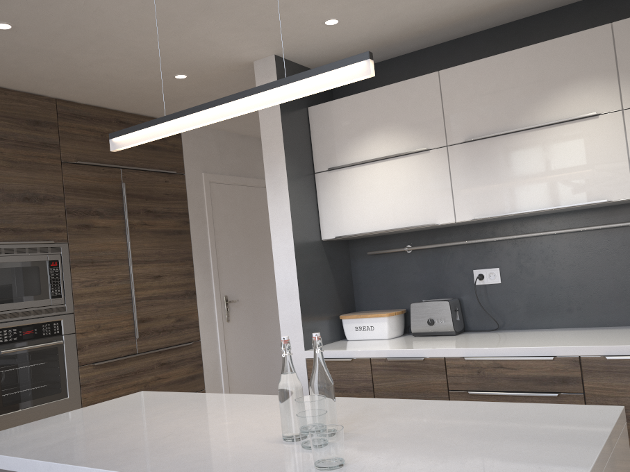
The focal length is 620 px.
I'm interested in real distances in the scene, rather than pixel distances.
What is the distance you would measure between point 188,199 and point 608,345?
311 centimetres

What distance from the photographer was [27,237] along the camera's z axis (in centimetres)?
353

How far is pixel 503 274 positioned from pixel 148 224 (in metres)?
2.40

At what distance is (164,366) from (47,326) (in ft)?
3.06

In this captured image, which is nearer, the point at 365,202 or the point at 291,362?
the point at 291,362

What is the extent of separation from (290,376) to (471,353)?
149 cm

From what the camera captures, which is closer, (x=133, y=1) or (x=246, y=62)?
(x=133, y=1)

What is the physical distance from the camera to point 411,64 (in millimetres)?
3636

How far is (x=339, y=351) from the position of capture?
323cm

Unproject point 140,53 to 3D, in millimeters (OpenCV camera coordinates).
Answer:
(-911, -953, 3227)

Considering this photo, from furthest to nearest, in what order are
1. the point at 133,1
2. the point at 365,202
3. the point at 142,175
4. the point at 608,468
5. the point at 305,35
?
the point at 142,175, the point at 365,202, the point at 305,35, the point at 133,1, the point at 608,468

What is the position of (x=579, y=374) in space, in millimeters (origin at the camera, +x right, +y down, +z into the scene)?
(1112, 582, 2584)

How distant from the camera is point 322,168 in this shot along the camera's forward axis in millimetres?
3605

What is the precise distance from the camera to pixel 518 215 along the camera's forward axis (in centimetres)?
309

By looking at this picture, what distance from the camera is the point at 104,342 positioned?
388cm

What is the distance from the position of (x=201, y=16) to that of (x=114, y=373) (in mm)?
2299

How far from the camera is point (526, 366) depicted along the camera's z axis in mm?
2703

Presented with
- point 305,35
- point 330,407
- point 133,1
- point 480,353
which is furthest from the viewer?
point 305,35

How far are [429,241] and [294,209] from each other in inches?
32.3

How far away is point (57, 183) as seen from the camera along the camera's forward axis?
3.74 meters

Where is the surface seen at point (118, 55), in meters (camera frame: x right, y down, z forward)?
(-1.03, -0.94, 3.22)

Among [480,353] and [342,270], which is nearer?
[480,353]

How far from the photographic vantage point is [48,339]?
6917 mm
